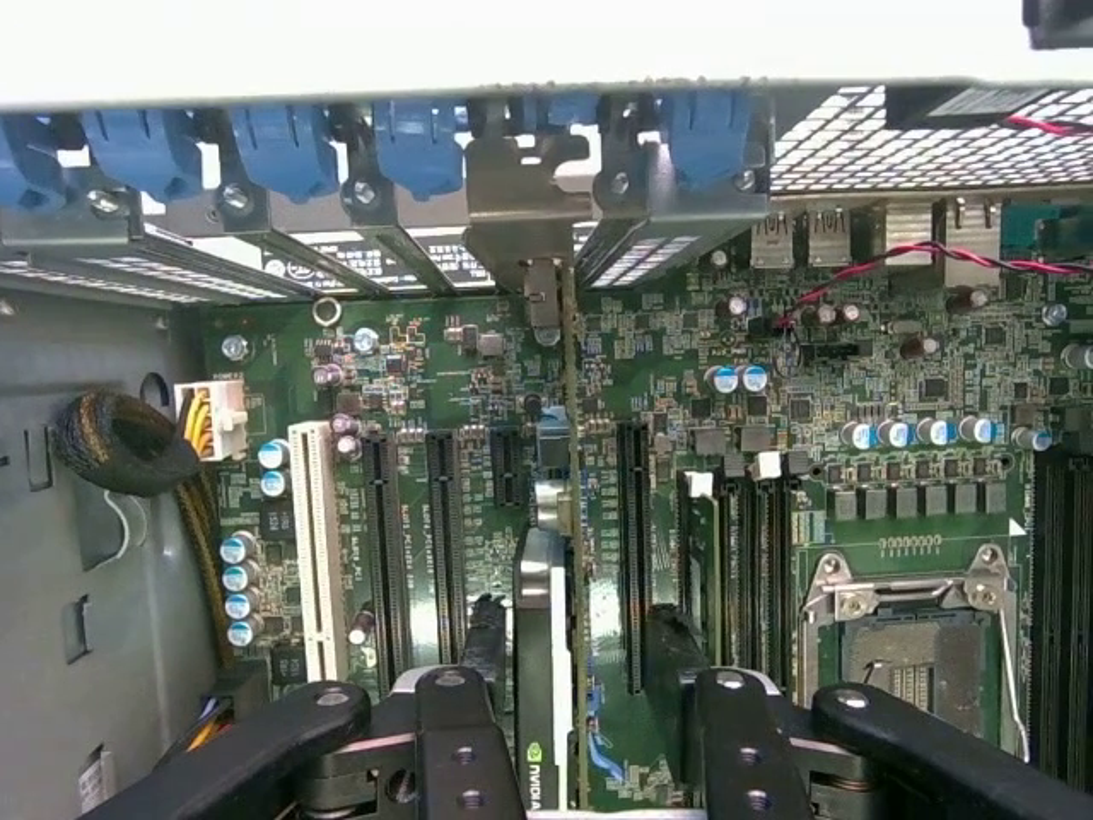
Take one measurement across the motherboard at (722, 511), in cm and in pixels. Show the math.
Real size: about 27.6 cm
Edge pixels: (225, 581), (1042, 467)
Size in the image = sqrt((1042 - 225)^2 + (581 - 467)^2) = 825 px
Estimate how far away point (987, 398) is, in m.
0.23
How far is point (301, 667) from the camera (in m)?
0.22
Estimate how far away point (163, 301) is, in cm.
18.9
